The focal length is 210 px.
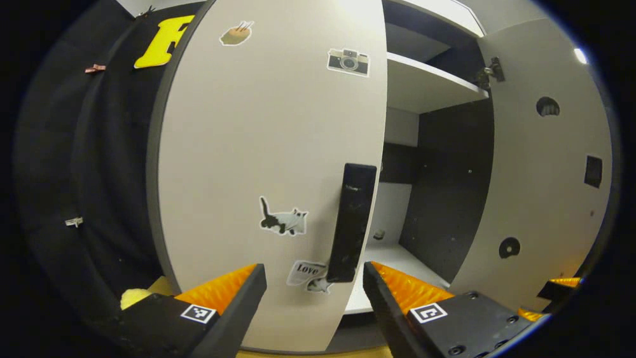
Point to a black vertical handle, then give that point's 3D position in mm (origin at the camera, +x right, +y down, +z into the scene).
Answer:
(353, 222), at (32, 45, 180)

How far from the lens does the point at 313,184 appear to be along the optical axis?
0.677 ft

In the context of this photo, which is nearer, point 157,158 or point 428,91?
point 157,158

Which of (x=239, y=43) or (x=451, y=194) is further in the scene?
(x=451, y=194)

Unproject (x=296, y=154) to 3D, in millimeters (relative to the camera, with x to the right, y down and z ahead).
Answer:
(-21, -27, 199)

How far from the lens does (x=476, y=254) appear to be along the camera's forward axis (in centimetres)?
25.4

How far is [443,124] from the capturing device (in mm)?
405

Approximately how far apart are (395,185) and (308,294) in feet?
1.448

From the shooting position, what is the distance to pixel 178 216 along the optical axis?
0.191 meters

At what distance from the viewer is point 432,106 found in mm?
414

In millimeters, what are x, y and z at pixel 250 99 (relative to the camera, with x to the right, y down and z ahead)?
(-68, -91, 183)

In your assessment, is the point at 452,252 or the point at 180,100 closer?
the point at 180,100

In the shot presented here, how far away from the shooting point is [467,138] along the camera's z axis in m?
0.325

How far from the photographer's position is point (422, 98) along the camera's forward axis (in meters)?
0.384

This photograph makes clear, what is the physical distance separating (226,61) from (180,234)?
23.3 cm

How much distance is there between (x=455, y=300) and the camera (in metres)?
0.067

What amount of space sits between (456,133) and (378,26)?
0.304 metres

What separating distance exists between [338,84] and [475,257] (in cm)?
38.0
